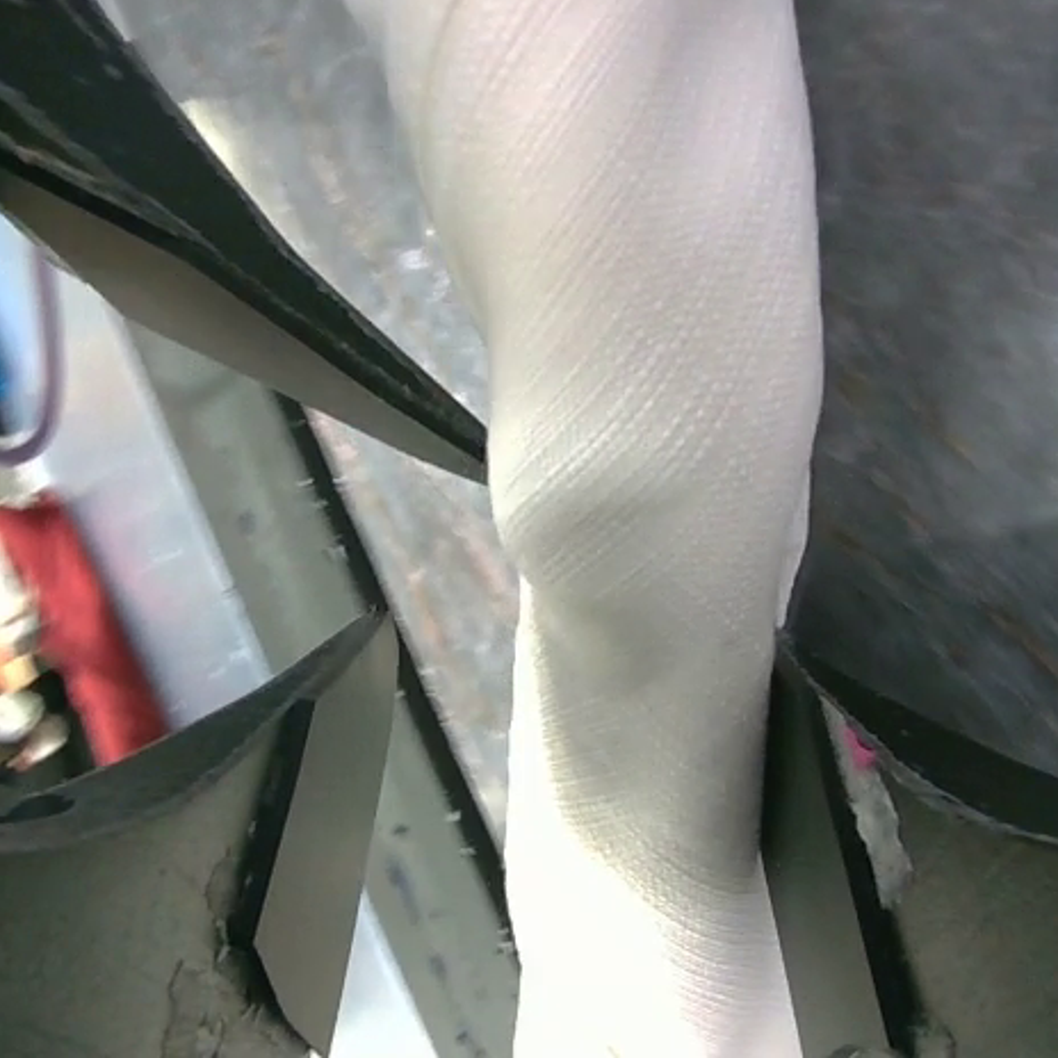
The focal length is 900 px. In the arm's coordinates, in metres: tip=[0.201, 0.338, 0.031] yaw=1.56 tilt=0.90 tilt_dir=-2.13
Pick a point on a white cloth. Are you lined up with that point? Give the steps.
White cloth: at (603, 112)
Where the gripper would land, going straight down: (667, 584)
Offset right in the picture ~ 0.024 m (measured in the arm's xy plane; from this camera angle, the point appears left of the landing spot)
Offset up in the picture ~ 0.080 m
Picture right, in the arm's axes = (cos(yaw), sin(yaw)) = (cos(1.56), sin(1.56)) = (0.011, 1.000)
Picture up, in the arm's axes = (-sin(yaw), cos(yaw)) = (-1.000, 0.011)
Move = offset right * picture right + offset up * picture up = 0.024 * (0.011, 1.000) + 0.080 * (-1.000, 0.011) = (-0.080, 0.025) m
Goal = tip + move = (0.201, 0.338) + (-0.080, 0.025) = (0.121, 0.363) m
Length of the move = sqrt((-0.080)**2 + 0.025**2) = 0.084 m
Lined up (within 0.02 m)? 0.084 >= 0.02, so no
